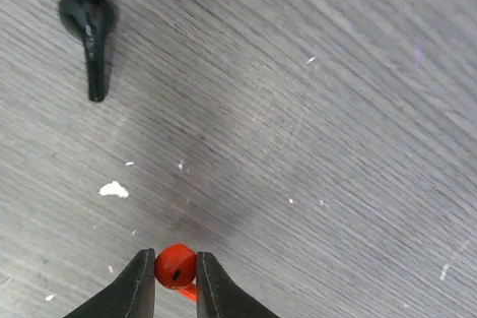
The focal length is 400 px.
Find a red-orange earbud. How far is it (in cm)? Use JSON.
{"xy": [177, 262], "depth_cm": 14.2}
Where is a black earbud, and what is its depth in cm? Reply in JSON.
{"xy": [86, 11], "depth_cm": 11.2}
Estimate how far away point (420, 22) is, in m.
0.122
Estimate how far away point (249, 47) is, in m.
0.126
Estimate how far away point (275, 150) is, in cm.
14.3
